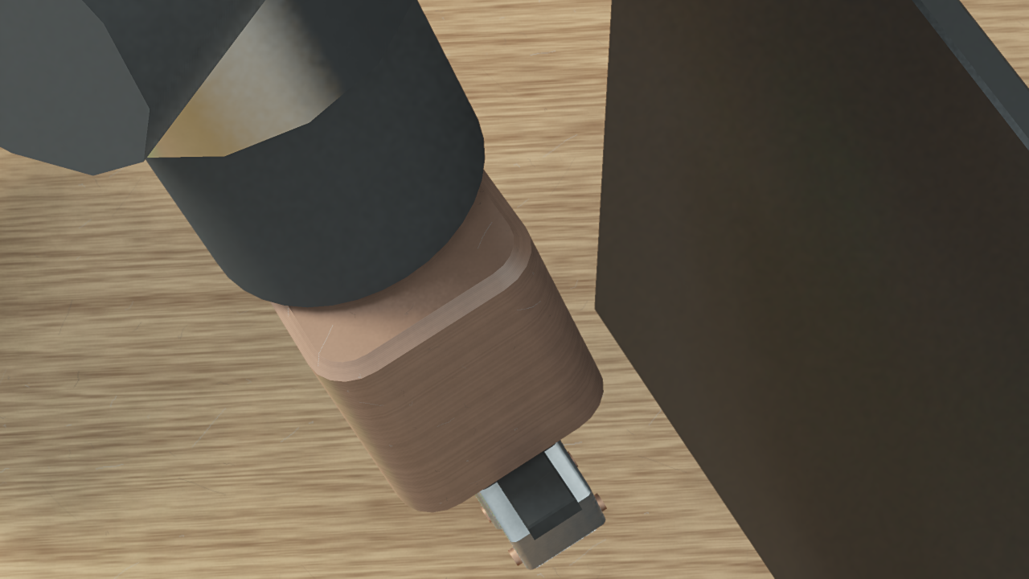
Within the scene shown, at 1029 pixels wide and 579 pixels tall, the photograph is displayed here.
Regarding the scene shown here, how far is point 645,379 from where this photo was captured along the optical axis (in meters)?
0.811

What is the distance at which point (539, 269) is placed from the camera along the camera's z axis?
55.0 centimetres

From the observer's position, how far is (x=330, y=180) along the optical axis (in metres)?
0.514

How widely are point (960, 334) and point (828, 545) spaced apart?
0.174 meters

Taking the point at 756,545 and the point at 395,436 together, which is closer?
the point at 395,436

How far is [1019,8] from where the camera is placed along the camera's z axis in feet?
3.415

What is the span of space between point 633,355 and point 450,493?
0.236m

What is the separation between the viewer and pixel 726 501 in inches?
31.19

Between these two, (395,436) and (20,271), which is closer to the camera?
(395,436)

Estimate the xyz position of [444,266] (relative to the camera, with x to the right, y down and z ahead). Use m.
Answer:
(-0.015, -0.005, 0.546)

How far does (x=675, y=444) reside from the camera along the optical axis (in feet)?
3.136

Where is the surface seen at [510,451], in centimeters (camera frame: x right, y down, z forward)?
(-0.1, 3.7, 58.0)

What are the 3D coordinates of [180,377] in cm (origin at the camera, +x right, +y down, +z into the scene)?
(-12.7, 3.4, 96.9)

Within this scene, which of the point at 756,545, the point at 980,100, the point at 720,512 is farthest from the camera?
the point at 720,512

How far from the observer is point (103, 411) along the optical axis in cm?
96.3

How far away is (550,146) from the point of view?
39.88 inches

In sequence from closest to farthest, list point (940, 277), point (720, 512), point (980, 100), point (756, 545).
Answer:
point (980, 100)
point (940, 277)
point (756, 545)
point (720, 512)

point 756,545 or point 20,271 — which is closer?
point 756,545

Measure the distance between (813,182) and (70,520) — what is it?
43.6 cm

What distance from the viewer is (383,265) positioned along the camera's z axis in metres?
0.539

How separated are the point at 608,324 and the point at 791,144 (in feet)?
0.763

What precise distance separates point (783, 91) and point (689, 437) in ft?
0.765

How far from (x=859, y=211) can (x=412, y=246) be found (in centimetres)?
10.6
